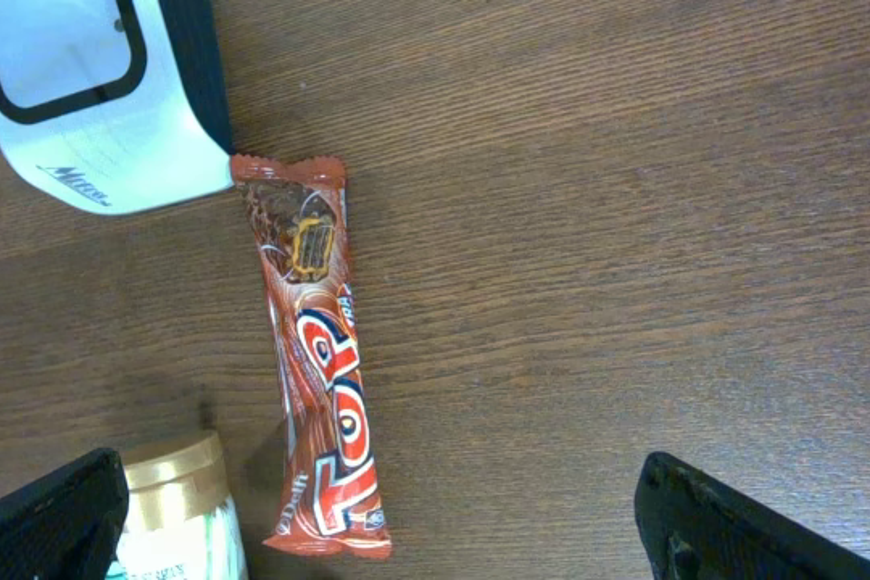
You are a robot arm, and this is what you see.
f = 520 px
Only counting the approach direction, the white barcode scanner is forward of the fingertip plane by 15 centimeters.
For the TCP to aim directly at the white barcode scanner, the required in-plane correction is 11 centimeters to the left and 6 centimeters up.
